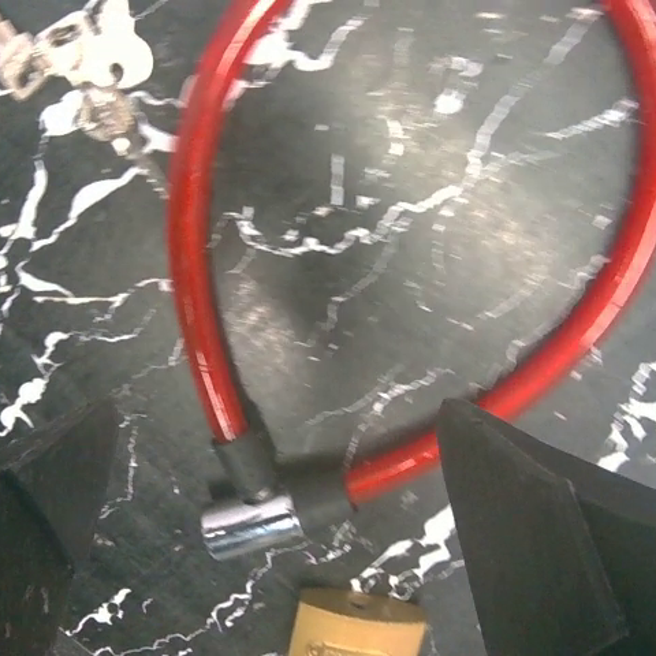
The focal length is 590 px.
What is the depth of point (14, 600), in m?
0.092
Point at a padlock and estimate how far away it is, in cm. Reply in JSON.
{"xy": [361, 630], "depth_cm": 25.6}
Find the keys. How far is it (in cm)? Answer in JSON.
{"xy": [73, 62], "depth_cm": 20.1}
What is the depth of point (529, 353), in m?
0.226
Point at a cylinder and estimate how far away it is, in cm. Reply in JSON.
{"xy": [257, 520], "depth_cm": 23.3}
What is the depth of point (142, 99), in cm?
20.3
